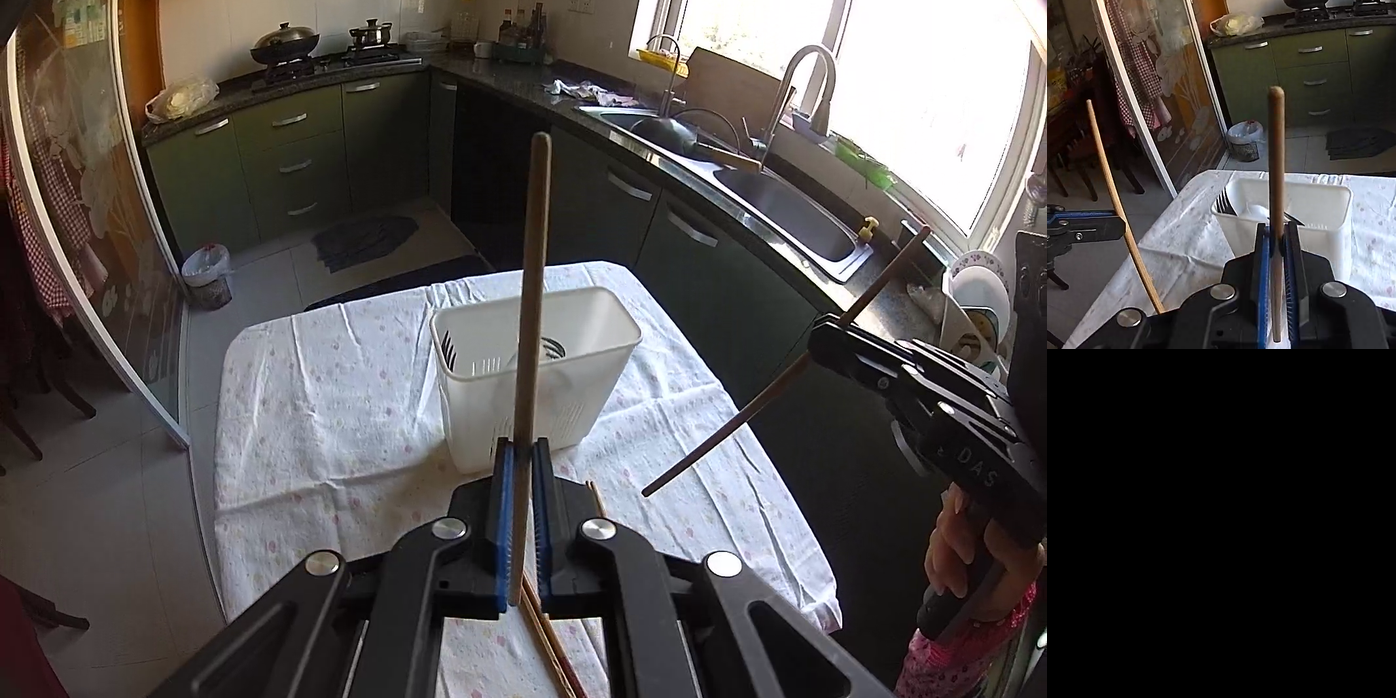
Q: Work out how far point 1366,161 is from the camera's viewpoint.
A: 5 feet
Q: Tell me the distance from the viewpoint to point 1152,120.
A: 4 feet
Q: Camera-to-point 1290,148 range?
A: 7 feet
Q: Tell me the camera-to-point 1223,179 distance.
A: 2 feet
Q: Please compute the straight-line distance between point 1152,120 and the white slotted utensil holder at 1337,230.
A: 4 feet
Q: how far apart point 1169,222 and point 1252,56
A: 5 feet
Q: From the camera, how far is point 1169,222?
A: 2 feet
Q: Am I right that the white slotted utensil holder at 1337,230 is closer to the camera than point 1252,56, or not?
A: yes
